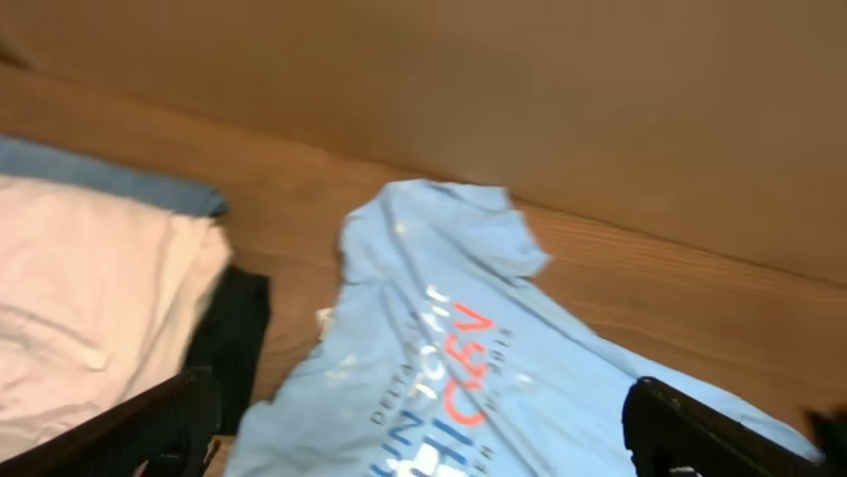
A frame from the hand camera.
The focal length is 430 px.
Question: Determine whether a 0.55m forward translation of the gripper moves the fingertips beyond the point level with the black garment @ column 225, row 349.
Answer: yes

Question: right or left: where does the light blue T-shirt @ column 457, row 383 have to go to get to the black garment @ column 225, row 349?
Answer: left

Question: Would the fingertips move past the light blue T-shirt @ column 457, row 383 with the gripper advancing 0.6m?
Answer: yes

